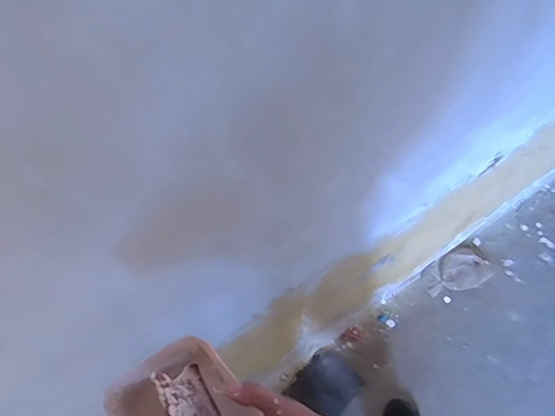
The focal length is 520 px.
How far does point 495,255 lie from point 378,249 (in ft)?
2.416

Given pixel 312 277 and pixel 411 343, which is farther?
pixel 411 343

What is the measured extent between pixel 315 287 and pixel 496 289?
0.800 meters

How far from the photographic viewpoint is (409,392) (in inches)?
59.43

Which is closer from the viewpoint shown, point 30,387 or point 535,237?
point 30,387

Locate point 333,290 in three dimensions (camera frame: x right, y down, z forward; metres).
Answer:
(0.134, 0.198, 1.244)

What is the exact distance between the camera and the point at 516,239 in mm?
1726

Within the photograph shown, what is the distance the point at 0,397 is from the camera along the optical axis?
2.223ft

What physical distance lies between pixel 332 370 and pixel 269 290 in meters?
0.638

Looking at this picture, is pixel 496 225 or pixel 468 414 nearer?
pixel 468 414

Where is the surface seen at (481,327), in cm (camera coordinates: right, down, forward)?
(62.8, 36.8, 159.0)

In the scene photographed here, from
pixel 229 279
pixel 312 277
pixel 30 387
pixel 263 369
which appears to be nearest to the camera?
pixel 30 387

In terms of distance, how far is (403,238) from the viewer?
4.115ft

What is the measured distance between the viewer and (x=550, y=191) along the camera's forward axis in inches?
72.47

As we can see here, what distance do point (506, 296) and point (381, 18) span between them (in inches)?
39.07

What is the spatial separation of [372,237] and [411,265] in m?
0.547

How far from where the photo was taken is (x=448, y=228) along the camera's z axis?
4.994ft

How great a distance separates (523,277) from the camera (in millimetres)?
1677

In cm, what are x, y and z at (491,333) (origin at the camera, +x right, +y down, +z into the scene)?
(65.7, 38.4, 158.8)

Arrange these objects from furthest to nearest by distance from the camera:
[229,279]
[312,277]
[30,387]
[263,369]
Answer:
[263,369] → [312,277] → [229,279] → [30,387]

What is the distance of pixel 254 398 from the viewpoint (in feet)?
1.460

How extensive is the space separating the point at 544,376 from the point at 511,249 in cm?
40.5

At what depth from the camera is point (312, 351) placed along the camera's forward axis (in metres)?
1.546
